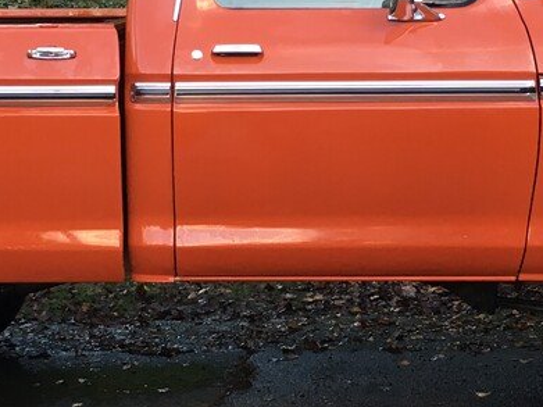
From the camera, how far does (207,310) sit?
709 centimetres

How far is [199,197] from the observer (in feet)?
15.1

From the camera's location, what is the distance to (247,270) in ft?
15.3

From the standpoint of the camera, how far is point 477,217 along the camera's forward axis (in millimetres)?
4617

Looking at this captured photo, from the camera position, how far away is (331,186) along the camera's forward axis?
15.0 feet

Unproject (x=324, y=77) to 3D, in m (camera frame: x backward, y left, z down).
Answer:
(-4.51, -0.17, -0.41)

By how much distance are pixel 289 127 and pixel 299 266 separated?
47 centimetres

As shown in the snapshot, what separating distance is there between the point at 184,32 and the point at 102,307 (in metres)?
2.83

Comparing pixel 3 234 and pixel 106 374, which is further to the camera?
pixel 106 374

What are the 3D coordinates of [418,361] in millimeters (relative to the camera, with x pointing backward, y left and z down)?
(-6235, -648, 696)

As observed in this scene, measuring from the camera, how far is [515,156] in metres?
4.56

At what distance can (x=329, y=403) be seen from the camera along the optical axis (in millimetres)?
5667

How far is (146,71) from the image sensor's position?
453cm

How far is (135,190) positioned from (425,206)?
0.95 metres

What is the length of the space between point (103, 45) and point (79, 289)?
9.82 ft

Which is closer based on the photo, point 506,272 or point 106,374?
point 506,272

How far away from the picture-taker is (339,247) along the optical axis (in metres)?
4.63

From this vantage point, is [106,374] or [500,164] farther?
[106,374]

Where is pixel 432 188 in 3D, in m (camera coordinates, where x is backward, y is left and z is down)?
(-4.59, -0.53, -0.05)

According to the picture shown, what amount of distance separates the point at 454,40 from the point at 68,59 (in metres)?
1.25

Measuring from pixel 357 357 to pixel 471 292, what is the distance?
1380 millimetres
